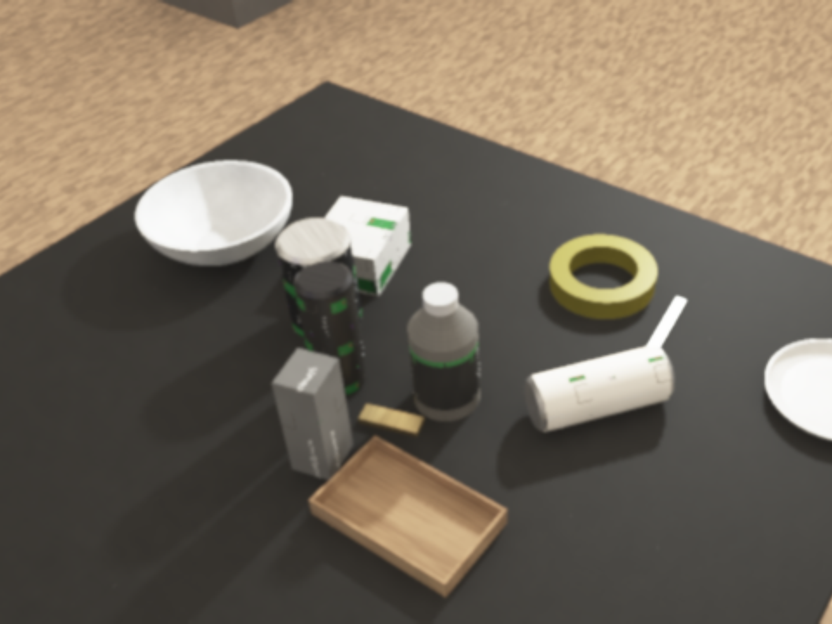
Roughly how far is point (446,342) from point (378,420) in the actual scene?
About 11.4 centimeters
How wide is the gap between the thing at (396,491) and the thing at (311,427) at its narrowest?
About 1.0 centimeters
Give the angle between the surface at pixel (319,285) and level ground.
About 2°
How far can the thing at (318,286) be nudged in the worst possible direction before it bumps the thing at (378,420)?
About 2.3 centimeters
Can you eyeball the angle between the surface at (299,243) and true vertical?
About 90°
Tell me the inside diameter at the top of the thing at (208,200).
About 16.4 centimeters
